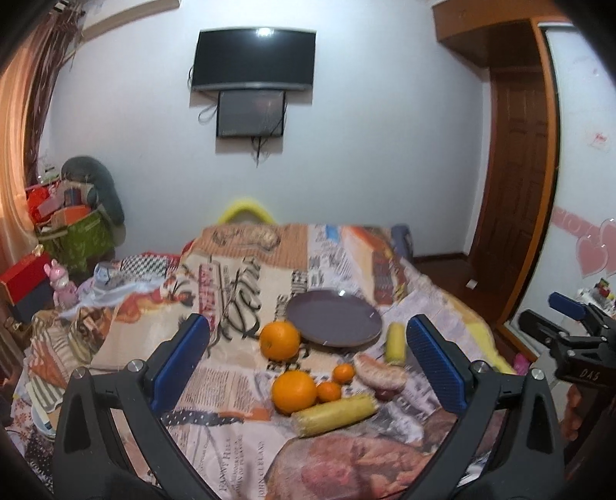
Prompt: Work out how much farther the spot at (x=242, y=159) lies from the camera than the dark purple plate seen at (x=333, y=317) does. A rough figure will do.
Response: 87 cm

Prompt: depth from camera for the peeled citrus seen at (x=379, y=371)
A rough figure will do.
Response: 30 cm

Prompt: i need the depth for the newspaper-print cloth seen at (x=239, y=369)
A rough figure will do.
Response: 32 cm

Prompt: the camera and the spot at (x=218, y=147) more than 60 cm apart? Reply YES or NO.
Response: YES

